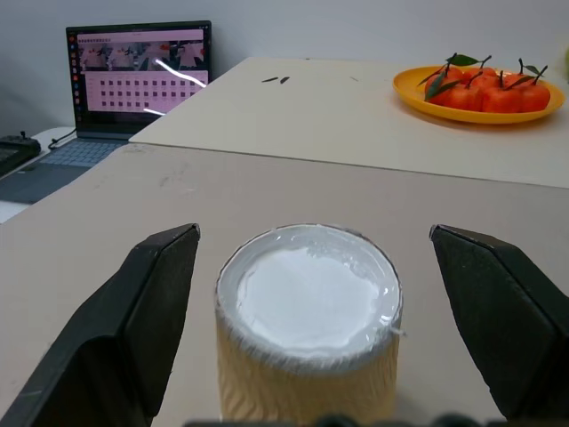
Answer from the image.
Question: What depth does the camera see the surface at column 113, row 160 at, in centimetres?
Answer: Around 33.9 centimetres.

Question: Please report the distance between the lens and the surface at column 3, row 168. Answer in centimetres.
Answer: Around 66.4 centimetres.

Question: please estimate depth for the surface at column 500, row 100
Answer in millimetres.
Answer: Around 372 millimetres.

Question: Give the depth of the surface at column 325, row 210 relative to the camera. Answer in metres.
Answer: Around 0.258 metres.

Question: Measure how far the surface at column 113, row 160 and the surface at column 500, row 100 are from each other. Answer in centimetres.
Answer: Around 40.6 centimetres.

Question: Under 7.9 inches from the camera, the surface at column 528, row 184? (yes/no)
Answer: No.

